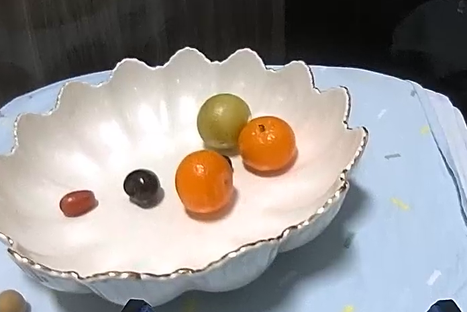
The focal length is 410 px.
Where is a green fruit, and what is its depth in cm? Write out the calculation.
Location: (223, 115)
Edge pixels: (199, 109), (240, 131)
Size in the image = √((240 − 199)² + (131 − 109)²) = 47 px
Physical size ≈ 4.1 cm
Depth = focal length × physical size ÷ size in the image = 410 × 4.1 ÷ 47 = 35.8 cm
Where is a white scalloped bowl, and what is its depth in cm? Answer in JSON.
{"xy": [122, 252], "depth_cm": 27.1}
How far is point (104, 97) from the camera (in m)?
0.367
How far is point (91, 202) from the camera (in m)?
0.301
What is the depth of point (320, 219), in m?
0.223
